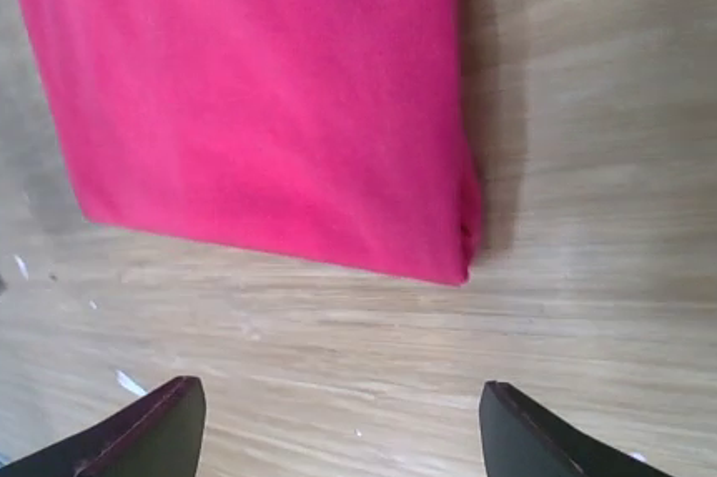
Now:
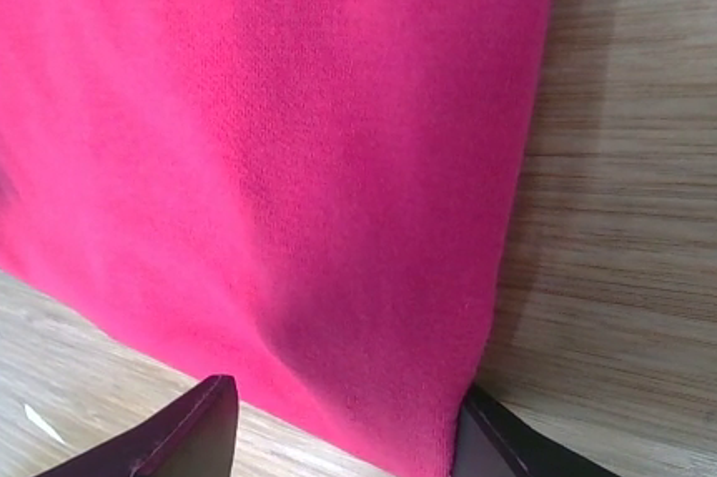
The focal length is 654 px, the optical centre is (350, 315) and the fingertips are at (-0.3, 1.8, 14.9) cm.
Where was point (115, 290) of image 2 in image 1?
[188, 184]
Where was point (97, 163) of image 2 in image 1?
[174, 74]
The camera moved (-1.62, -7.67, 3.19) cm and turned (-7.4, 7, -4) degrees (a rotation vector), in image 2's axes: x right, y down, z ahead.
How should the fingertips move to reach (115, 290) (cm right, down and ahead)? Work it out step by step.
Same point in image 1: (188, 184)
Lens distortion: small
Corrected for the turn = (188, 184) rotated by (7.4, -7, 4) degrees = (106, 71)
Parallax in y = 71 − 290 = -219 px
Pixels from centre = 71 − 315 = -244 px
Depth = (focal length × move down − pixels from centre × move ahead) ÷ parallax = (654 × (-7.67) − (-244) × 3.19) ÷ (-219) = (-5016.18 − (-778.36)) ÷ (-219) = -4237.82 ÷ (-219) = 19.4 cm
Right of the camera = (x − centre x) × depth ÷ focal length = (115 − 350) × 19.4 ÷ 654 = -7.0 cm
Down from the camera = (y − centre y) × depth ÷ focal length = (290 − 315) × 19.4 ÷ 654 = -0.7 cm
From the fingertips = (right, down, depth) − fingertips = (-7.0, -0.7, 19.4) − (-0.3, 1.8, 14.9) = (-6.7, -2.5, 4.5) cm
Would closing now pinch that exact spot? no
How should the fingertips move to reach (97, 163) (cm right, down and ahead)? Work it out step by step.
Same point in image 1: (174, 74)
Lens distortion: small
Corrected for the turn = (174, 74) rotated by (7.4, -7, 4) degrees = (93, -56)
Parallax in y = -56 − 163 = -219 px
Pixels from centre = -56 − 315 = -371 px
Depth = (focal length × move down − pixels from centre × move ahead) ÷ parallax = (654 × (-7.67) − (-371) × 3.19) ÷ (-219) = (-5016.18 − (-1183.49)) ÷ (-219) = -3832.69 ÷ (-219) = 17.5 cm
Right of the camera = (x − centre x) × depth ÷ focal length = (97 − 350) × 17.5 ÷ 654 = -6.8 cm
Down from the camera = (y − centre y) × depth ÷ focal length = (163 − 315) × 17.5 ÷ 654 = -4.1 cm
From the fingertips = (right, down, depth) − fingertips = (-6.8, -4.1, 17.5) − (-0.3, 1.8, 14.9) = (-6.5, -5.9, 2.6) cm
Would closing now pinch that exact spot? no
